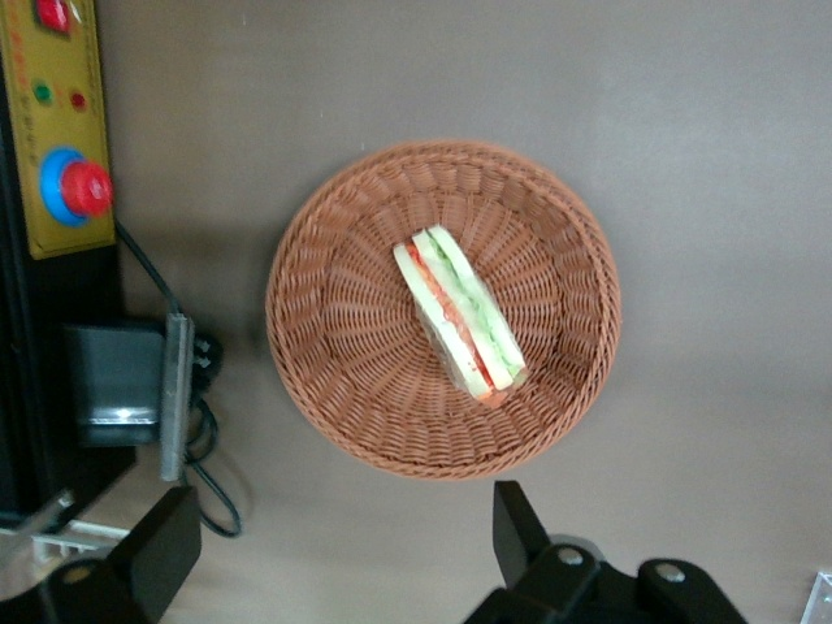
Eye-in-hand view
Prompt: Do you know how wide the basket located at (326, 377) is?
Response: 28.8 cm

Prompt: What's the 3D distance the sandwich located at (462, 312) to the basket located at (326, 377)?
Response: 16.0 cm

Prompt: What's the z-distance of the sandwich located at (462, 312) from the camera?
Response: 37.5 cm

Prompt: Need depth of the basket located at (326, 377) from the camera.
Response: 46.6 cm

